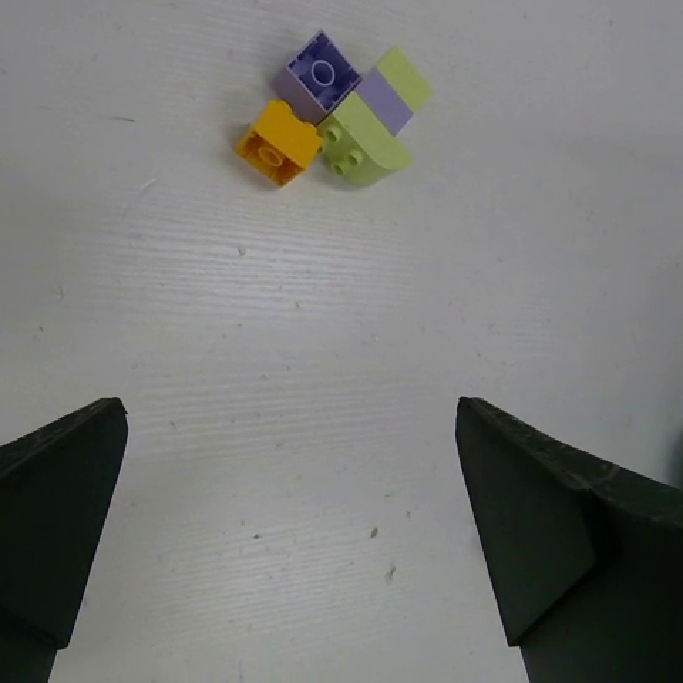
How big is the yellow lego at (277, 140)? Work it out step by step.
Actual size ≈ 3.2 cm
Edge pixels: (254, 123), (309, 164)
Size in pixels = √((309 - 254)² + (164 - 123)²) = 69 px
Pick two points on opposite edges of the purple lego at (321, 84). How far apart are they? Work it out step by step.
Actual size ≈ 3.1 cm
Edge pixels: (294, 58), (338, 101)
Size in pixels = √((338 - 294)² + (101 - 58)²) = 62 px
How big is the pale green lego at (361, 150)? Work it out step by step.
Actual size ≈ 4.3 cm
Edge pixels: (330, 115), (384, 177)
Size in pixels = √((384 - 330)² + (177 - 115)²) = 82 px
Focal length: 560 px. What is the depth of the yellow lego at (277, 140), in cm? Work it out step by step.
Distance from the camera = focal length × actual size / size in pixels = 560 × 3.2 / 69 = 26.0 cm
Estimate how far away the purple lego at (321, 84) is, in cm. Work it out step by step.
Distance from the camera = focal length × actual size / size in pixels = 560 × 3.1 / 62 = 28.0 cm
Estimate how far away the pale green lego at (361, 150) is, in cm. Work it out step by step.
Distance from the camera = focal length × actual size / size in pixels = 560 × 4.3 / 82 = 29.4 cm
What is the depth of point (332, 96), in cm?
28.9
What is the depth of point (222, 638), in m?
0.279
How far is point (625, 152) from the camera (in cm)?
41.0
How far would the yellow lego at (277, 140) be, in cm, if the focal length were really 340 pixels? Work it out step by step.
Distance from the camera = focal length × actual size / size in pixels = 340 × 3.2 / 69 = 15.8 cm
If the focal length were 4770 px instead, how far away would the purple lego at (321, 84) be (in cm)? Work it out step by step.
Distance from the camera = focal length × actual size / size in pixels = 4770 × 3.1 / 62 = 238.5 cm
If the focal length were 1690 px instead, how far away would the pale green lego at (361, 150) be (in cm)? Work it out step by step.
Distance from the camera = focal length × actual size / size in pixels = 1690 × 4.3 / 82 = 88.6 cm
